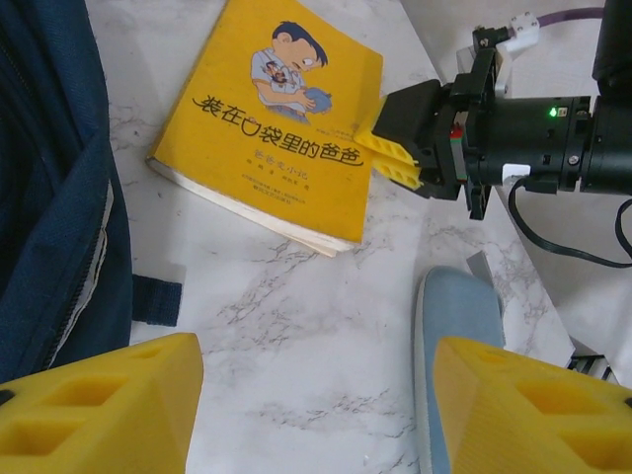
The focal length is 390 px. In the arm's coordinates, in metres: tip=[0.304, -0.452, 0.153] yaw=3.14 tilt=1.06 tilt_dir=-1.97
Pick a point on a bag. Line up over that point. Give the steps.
Bag: pixel (69, 290)
Going straight down, the gripper lands at: (168, 378)
Error right in the image ≈ -0.055 m
Error up in the image ≈ 0.019 m
Image right, in the arm's axes = (cos(yaw), sin(yaw)) = (cos(3.14), sin(3.14)) = (-1.000, 0.002)
Image up, in the arm's axes = (-sin(yaw), cos(yaw)) = (-0.002, -1.000)
Move = error right × image right + error up × image up = -0.055 × (-1.000, 0.002) + 0.019 × (-0.002, -1.000) = (0.055, -0.019) m
Goal = tip + move = (0.304, -0.452) + (0.055, -0.019) = (0.359, -0.471) m
Length of the move = √(0.055² + (-0.019)²) = 0.058 m
Lined up before moving (within 0.02 m)? 0.058 ≥ 0.02, so no
